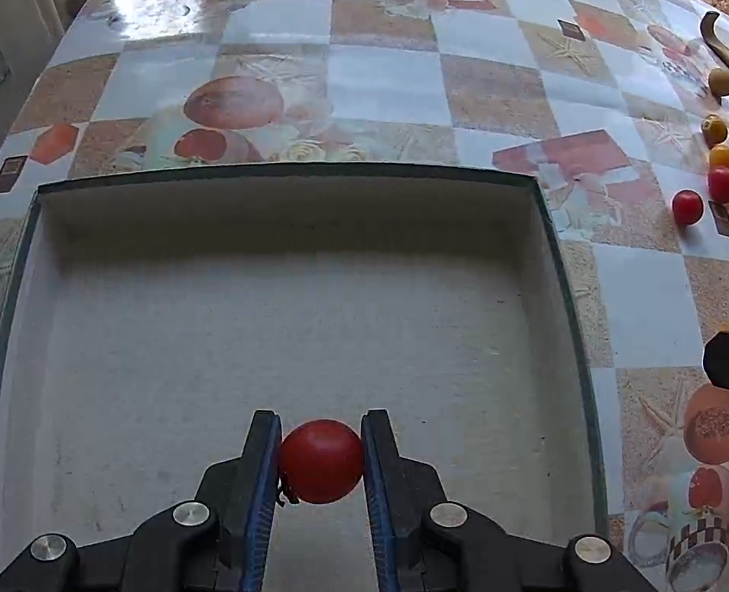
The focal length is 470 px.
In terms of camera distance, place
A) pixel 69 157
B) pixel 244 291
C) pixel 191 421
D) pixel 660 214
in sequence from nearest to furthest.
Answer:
1. pixel 191 421
2. pixel 244 291
3. pixel 69 157
4. pixel 660 214

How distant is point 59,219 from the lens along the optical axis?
168mm

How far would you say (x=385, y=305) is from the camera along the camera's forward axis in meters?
0.186

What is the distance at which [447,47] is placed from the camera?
0.264m

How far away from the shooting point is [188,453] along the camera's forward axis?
0.155 m

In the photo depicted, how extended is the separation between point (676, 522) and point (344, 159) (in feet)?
0.767

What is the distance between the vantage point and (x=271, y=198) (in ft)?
0.604

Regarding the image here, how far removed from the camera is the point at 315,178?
0.585 feet

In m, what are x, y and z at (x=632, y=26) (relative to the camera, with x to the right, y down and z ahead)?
(0.243, -0.237, 0.320)

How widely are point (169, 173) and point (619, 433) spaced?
0.711ft

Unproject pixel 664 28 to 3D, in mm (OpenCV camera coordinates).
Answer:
(294, -254, 332)

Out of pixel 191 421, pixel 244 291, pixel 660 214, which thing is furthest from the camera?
pixel 660 214

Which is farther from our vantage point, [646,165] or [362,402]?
[646,165]

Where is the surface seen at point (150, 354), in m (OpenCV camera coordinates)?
(-0.082, 0.023, 0.168)

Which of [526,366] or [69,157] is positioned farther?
[69,157]

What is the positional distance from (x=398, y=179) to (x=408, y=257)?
0.033m

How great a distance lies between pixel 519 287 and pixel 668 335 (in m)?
0.088

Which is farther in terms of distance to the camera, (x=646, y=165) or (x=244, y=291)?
(x=646, y=165)

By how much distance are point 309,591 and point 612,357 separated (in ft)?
0.520

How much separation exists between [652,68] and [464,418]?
32.3 cm

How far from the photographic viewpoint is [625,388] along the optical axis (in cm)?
18.6

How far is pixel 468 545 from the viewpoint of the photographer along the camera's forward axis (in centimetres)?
7.0

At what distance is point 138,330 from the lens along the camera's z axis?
171 millimetres
